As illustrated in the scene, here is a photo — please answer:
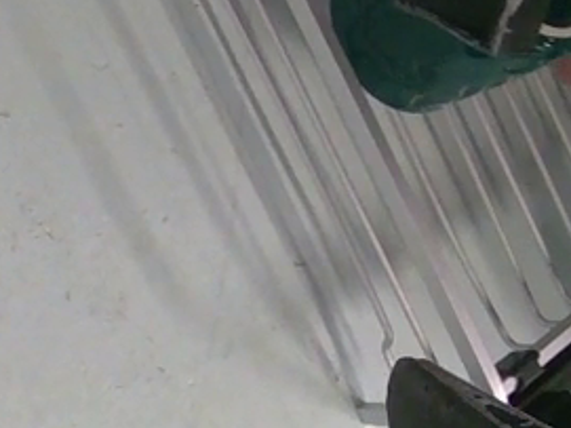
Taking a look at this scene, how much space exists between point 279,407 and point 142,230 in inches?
4.33

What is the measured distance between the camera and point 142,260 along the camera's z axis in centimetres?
41.1

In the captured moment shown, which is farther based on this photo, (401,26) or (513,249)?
(513,249)

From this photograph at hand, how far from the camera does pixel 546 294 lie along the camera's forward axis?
54.6 cm

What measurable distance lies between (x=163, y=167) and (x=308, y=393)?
13.2cm

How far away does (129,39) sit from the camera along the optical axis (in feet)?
1.39

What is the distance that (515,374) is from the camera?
43.1 cm

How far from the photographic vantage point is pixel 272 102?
46.3 cm

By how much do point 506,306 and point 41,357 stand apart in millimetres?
272

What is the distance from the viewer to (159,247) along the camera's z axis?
0.42 metres

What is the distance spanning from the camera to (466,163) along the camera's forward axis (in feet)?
1.73

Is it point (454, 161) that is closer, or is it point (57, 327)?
point (57, 327)

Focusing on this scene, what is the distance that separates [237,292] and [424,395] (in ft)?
1.00

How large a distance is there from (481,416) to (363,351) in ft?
1.18

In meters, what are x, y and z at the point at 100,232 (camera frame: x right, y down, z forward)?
(-0.084, 0.009, 0.401)

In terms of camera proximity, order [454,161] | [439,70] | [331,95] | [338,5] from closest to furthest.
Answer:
[439,70] < [338,5] < [331,95] < [454,161]

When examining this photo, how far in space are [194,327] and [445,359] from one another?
0.497ft

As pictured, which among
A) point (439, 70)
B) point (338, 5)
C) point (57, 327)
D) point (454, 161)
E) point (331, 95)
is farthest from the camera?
point (454, 161)

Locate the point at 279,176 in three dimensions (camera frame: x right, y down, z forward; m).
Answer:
(-0.005, -0.018, 0.459)

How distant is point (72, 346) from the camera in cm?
38.7

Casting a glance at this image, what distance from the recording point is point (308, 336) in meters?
0.46

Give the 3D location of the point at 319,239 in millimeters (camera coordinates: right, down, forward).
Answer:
(15, 13, 466)

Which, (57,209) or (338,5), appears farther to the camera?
(338,5)
